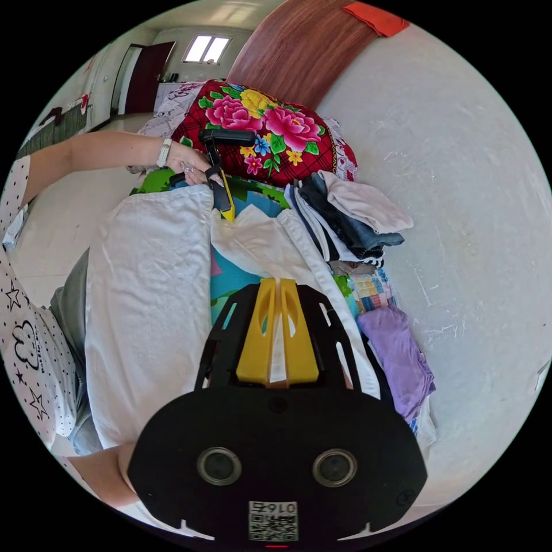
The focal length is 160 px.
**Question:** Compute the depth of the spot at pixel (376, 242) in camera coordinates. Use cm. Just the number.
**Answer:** 38.3

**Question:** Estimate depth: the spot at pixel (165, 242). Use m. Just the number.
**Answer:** 0.302

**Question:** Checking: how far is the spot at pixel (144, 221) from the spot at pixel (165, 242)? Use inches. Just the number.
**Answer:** 3.7

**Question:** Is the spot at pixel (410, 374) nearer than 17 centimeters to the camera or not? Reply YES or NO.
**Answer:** NO.

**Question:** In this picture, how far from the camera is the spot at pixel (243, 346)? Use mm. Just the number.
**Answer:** 71

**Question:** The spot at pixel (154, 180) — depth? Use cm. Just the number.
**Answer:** 35.6

